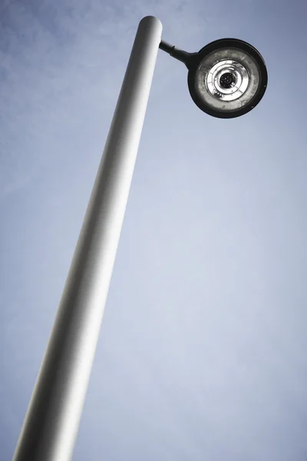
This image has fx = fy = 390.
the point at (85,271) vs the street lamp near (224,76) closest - The point at (85,271)
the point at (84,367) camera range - 1.3 m
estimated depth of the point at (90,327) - 1.3 m
